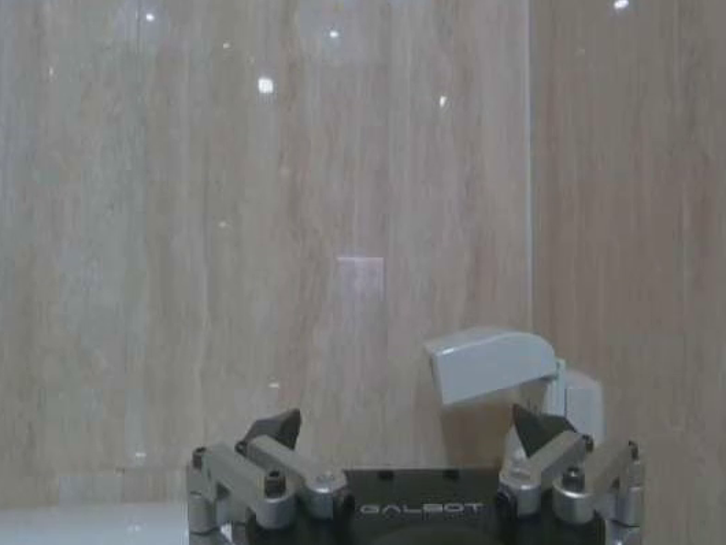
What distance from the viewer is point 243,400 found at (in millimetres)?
487

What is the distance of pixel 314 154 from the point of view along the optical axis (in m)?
0.519

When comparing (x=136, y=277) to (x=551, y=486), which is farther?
(x=136, y=277)

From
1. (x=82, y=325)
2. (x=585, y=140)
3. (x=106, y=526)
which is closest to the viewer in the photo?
(x=106, y=526)

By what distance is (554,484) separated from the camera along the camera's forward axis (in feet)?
0.388

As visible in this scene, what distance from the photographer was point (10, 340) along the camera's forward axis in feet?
1.587

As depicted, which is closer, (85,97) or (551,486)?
(551,486)

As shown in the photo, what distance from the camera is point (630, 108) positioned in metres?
0.351

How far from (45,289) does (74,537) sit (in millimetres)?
231

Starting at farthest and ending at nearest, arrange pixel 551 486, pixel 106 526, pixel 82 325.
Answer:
pixel 82 325, pixel 106 526, pixel 551 486

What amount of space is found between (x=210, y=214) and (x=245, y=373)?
13.9 cm

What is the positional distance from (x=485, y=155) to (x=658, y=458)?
309 mm

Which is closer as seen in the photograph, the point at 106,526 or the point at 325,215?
the point at 106,526

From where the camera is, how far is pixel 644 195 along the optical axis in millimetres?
332

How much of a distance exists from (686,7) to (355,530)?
341 mm

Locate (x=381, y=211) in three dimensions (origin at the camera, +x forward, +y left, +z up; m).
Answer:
(0.516, -0.023, 0.052)

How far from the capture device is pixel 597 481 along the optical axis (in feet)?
0.389

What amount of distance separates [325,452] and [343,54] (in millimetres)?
346

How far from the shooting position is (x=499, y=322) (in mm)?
506

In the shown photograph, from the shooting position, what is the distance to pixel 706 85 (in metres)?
0.273

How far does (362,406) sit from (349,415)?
1.6 cm

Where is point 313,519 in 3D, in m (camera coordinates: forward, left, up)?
(0.117, 0.013, -0.049)

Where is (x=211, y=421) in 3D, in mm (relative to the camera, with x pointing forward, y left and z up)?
(484, 161, -120)
